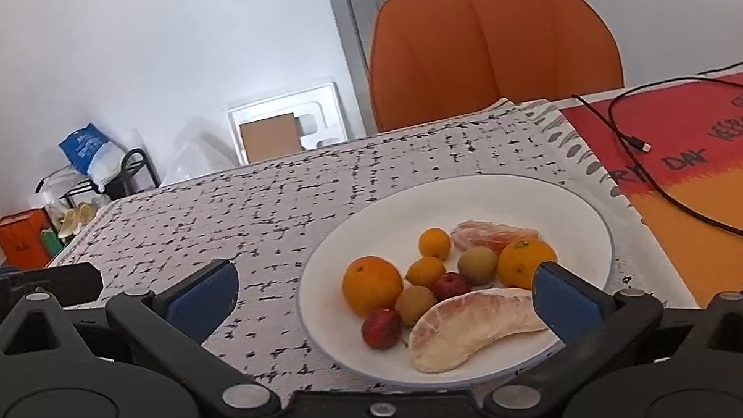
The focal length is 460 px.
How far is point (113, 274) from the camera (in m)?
0.433
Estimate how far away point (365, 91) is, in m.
1.833
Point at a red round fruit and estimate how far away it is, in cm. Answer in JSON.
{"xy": [381, 329], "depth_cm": 26.1}
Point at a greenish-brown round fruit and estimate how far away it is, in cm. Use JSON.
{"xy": [416, 301], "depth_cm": 27.6}
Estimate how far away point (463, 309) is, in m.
0.262
